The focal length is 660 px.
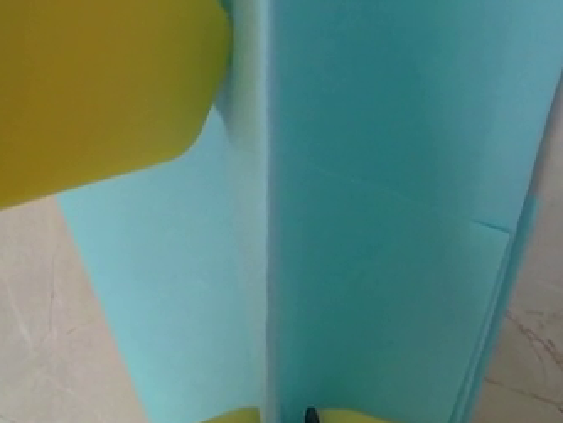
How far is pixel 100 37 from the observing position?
5.3 centimetres

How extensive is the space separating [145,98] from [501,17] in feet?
0.152

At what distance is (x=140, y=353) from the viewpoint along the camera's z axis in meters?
0.106

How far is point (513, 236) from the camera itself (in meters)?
0.083

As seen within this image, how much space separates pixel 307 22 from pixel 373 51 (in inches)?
0.41

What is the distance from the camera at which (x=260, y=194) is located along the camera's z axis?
0.093m

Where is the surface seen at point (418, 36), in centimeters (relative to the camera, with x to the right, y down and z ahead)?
(1.8, -2.3, 8.5)

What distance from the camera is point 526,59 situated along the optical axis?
0.081m

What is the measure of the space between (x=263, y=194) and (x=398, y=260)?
21 mm

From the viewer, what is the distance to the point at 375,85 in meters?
0.088

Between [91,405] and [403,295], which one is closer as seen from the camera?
[403,295]

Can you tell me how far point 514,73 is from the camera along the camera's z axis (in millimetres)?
81

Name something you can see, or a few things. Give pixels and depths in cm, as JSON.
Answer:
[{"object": "paper", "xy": [428, 37], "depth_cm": 8.5}]

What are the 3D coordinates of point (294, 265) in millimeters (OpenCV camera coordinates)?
(2, 7, 92)

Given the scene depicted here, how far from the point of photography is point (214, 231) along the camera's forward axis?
0.325 feet

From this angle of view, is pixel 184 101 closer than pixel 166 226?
Yes
